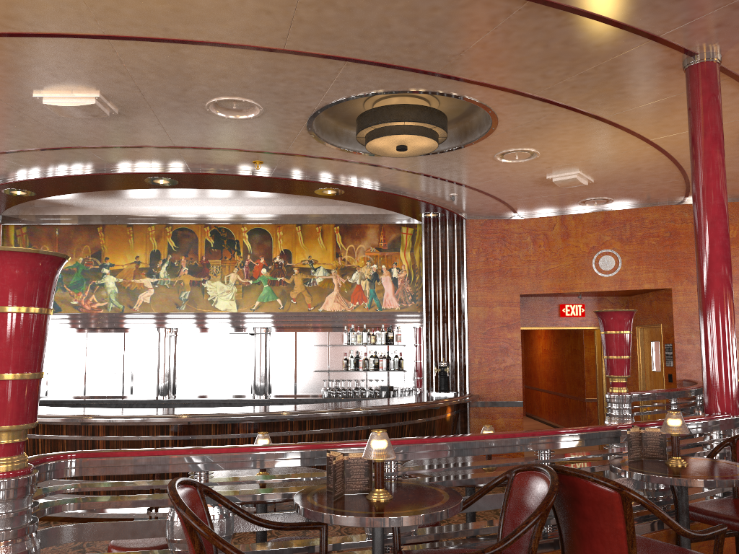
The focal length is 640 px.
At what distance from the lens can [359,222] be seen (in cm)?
955

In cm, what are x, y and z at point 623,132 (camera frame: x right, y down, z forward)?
(229, -138, 575)

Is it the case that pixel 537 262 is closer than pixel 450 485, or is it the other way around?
pixel 450 485

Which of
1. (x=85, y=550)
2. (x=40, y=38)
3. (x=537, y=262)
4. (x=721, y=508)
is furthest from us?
(x=537, y=262)

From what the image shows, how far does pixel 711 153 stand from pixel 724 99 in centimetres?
119

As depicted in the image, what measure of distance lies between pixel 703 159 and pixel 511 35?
1.50 meters

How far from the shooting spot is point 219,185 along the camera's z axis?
7.31 m

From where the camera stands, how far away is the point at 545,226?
9170 millimetres

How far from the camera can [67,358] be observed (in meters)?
9.59

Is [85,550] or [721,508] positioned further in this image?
[85,550]

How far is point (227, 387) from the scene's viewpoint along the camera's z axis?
377 inches

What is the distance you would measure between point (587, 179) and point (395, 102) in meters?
2.90

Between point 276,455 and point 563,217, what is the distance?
7.30 meters

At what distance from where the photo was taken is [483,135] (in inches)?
228

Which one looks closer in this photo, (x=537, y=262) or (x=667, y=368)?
(x=667, y=368)

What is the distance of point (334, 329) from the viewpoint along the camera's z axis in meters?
9.65

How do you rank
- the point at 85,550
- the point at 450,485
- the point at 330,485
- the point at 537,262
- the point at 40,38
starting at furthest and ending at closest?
the point at 537,262
the point at 85,550
the point at 40,38
the point at 450,485
the point at 330,485

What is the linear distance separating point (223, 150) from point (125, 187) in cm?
181

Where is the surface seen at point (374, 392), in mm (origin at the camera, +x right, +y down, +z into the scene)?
(68, 1535, 9248)

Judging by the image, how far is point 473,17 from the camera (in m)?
3.74

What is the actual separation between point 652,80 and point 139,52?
141 inches

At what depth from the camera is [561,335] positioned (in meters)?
13.0

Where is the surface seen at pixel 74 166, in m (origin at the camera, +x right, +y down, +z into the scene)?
(-3.11, -1.25, 6.75)
